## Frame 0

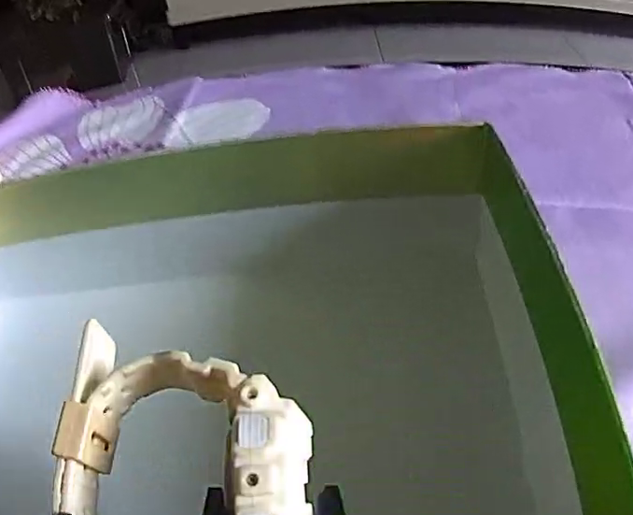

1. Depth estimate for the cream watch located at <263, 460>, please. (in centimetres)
Around 10.4 cm.
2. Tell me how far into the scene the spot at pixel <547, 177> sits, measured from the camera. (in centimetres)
Depth: 32.1 cm.
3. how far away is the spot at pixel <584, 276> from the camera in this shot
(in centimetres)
The spot at pixel <584, 276> sits about 25.7 cm away.
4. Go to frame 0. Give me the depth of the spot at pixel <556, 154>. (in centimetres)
Approximately 33.9 cm.
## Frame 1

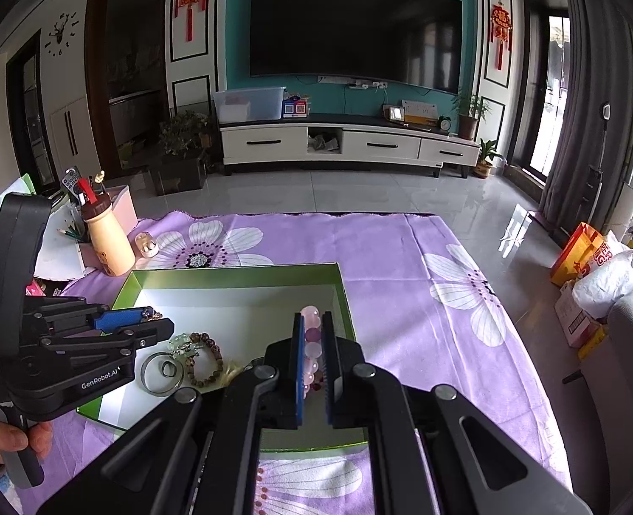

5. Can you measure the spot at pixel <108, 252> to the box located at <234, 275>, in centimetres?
Straight line: 26.6 cm.
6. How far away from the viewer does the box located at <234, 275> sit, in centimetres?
It's about 30.6 cm away.
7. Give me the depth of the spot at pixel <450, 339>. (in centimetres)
It's 30.7 cm away.
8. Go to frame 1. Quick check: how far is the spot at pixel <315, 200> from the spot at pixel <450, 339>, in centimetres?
~130.9 cm
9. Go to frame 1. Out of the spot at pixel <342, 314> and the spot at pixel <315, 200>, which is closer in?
The spot at pixel <342, 314>.
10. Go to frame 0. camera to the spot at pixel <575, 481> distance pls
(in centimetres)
14.2 cm.
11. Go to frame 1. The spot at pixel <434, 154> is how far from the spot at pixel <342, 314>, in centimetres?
It comes to 194.8 cm.
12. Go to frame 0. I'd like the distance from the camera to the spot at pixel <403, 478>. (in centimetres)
It's roughly 18.9 cm from the lens.
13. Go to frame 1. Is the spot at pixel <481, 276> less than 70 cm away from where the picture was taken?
yes
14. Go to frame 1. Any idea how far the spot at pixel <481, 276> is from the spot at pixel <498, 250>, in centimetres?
Roughly 112.4 cm in a straight line.
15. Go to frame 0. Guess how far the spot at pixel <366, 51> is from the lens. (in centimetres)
About 159.3 cm from the camera.
